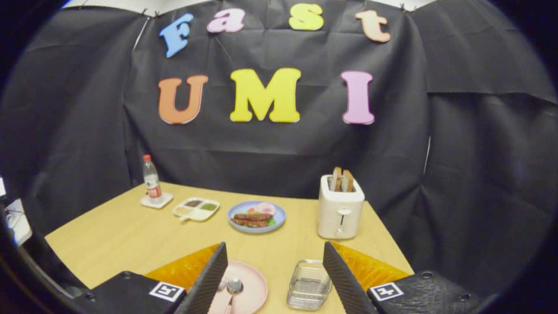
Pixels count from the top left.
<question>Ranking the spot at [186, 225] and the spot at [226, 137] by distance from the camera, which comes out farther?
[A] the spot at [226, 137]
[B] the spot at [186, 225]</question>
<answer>[A] the spot at [226, 137]</answer>
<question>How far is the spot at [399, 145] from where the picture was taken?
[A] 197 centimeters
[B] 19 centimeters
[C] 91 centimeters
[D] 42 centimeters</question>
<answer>[C] 91 centimeters</answer>
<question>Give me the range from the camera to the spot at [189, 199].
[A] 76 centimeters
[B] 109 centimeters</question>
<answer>[A] 76 centimeters</answer>
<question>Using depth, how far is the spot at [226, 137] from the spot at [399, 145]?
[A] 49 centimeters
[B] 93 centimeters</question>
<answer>[B] 93 centimeters</answer>
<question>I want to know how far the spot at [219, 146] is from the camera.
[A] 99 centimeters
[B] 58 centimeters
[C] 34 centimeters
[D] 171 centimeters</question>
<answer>[A] 99 centimeters</answer>
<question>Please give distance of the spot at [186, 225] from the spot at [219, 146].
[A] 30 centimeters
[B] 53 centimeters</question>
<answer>[B] 53 centimeters</answer>
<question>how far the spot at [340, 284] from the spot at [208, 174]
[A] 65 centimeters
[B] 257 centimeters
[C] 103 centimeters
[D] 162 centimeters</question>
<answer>[C] 103 centimeters</answer>
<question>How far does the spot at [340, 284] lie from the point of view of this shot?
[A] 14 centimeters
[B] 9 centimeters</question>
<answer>[B] 9 centimeters</answer>
